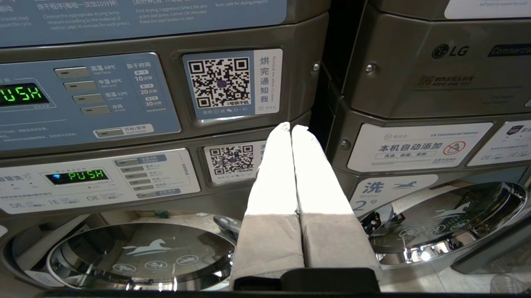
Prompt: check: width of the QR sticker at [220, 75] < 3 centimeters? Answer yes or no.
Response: No.

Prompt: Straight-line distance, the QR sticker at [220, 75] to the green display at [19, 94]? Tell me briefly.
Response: About 19.4 centimeters, straight-line.

